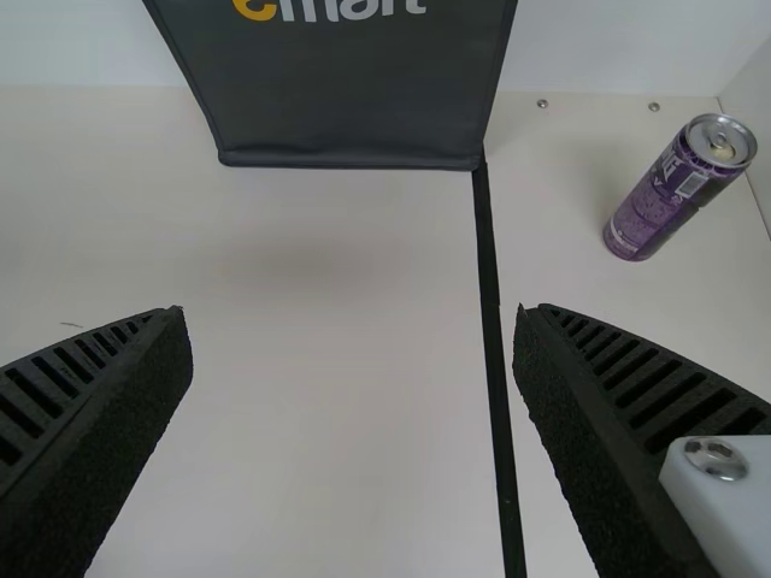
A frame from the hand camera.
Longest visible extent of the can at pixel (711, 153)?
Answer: around 15.7 centimetres
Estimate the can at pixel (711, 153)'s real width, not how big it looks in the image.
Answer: Around 5.3 centimetres, I'd say.
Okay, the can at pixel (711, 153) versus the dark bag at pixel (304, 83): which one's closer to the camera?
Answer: Looks like the can.
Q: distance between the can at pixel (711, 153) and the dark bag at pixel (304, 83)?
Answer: Around 35.2 centimetres.
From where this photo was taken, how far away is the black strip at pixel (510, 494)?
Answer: 39.7 centimetres from the camera.
